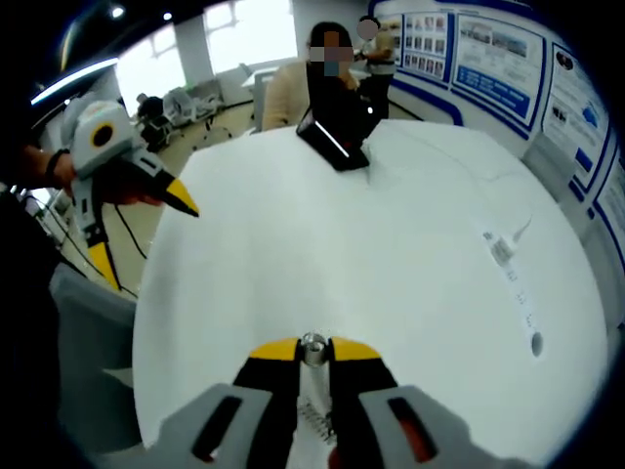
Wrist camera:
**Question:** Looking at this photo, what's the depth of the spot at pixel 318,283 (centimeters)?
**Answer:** Roughly 23.7 cm from the viewpoint.

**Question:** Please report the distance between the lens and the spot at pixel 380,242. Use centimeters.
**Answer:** The depth is 26.7 cm.

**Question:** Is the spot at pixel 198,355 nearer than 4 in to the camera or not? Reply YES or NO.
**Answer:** NO.

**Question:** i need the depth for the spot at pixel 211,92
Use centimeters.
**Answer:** 283.3 cm.

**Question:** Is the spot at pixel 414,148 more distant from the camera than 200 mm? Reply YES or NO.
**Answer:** YES.

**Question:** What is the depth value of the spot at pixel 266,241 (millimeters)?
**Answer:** Somewhere near 279 mm.

